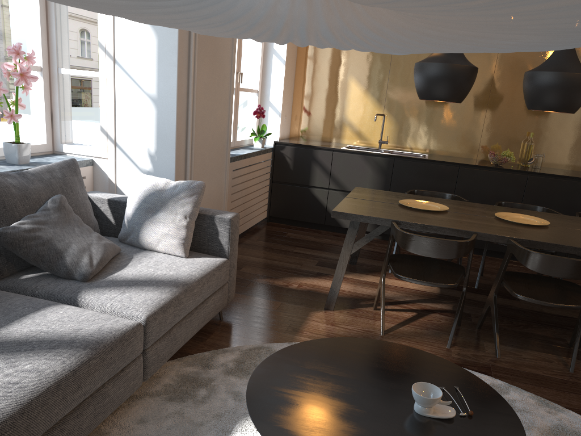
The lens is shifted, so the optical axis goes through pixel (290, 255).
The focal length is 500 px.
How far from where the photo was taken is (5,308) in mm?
2004

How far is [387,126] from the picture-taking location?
5.64 m

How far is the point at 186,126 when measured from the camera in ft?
11.2

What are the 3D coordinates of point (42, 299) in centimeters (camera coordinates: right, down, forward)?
(-107, 19, 216)

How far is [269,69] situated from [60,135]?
2.57 metres

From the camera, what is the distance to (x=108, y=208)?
3.11m

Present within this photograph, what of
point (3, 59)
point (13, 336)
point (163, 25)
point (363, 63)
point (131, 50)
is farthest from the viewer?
point (3, 59)

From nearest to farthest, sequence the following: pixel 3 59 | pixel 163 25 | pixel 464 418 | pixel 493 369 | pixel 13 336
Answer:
1. pixel 163 25
2. pixel 464 418
3. pixel 13 336
4. pixel 493 369
5. pixel 3 59

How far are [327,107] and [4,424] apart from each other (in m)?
5.00

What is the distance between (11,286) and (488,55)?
16.2ft

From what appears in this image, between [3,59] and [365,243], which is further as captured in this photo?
[3,59]

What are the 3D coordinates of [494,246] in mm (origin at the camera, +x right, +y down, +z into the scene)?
(2034, -96, 5003)

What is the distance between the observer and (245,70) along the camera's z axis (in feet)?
57.3

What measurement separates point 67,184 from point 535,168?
173 inches

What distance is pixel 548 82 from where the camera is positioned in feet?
10.0

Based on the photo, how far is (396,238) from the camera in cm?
296

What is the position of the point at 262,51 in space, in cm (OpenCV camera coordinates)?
(-29, -214, 527)

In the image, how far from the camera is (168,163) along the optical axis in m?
3.35

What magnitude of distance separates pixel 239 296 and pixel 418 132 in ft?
10.5

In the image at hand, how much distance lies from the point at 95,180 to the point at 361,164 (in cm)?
267

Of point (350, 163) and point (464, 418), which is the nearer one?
point (464, 418)

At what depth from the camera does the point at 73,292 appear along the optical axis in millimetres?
2244

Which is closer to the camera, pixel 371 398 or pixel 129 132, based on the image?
pixel 371 398
